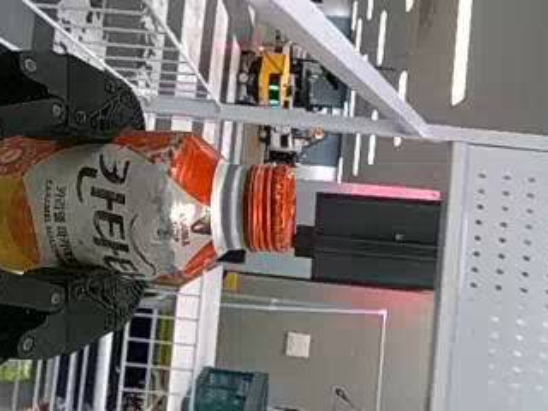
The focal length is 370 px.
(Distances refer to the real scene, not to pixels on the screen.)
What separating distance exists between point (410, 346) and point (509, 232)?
1.774 meters

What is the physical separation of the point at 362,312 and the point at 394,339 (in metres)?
0.223

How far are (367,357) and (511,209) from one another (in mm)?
1757

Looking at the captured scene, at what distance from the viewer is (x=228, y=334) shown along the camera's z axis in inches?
78.77

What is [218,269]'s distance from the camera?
4.864ft

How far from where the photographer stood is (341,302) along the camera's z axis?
1978 millimetres

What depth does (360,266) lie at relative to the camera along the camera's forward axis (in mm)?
1359

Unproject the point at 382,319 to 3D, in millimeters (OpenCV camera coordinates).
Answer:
(566, 594, 1929)

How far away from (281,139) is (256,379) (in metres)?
6.420

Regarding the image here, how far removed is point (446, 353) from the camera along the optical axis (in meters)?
0.369

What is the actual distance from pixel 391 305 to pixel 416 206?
0.799m

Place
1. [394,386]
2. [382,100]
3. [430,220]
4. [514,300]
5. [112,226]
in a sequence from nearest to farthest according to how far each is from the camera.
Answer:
[112,226] → [382,100] → [514,300] → [430,220] → [394,386]

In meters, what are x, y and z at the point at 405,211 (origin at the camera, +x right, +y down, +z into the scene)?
(0.481, 0.022, 1.359)

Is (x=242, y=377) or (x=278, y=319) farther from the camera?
(x=278, y=319)

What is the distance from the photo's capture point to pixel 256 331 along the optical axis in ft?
6.525

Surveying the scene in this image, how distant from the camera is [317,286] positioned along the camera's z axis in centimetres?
200.1

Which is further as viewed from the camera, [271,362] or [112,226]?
[271,362]

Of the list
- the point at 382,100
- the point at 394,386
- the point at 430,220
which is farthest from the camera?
the point at 394,386

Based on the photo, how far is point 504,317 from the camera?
368 mm

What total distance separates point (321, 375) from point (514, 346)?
174.1 cm

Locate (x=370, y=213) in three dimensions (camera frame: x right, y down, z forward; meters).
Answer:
(0.356, 0.028, 1.367)

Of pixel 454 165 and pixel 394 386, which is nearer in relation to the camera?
pixel 454 165

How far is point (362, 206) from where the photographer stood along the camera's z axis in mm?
1374
